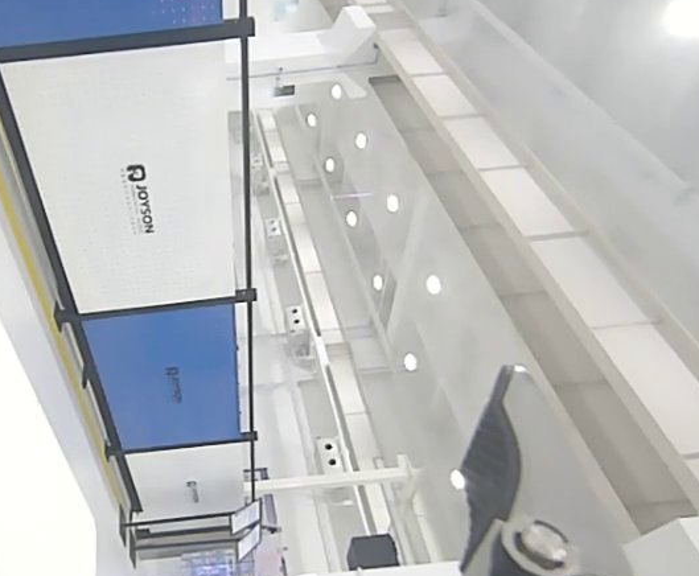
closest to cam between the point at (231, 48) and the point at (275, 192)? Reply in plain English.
Between the point at (231, 48) and the point at (275, 192), the lens is nearest to the point at (231, 48).

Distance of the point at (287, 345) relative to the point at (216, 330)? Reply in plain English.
Straight-line distance, the point at (216, 330) to the point at (287, 345): 10.7 ft.

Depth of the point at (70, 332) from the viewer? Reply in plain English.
The camera's distance to the point at (70, 332) comes out to 9.1 ft.

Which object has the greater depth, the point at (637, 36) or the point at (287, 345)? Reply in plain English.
Between the point at (637, 36) and the point at (287, 345), the greater distance from the camera belongs to the point at (287, 345).

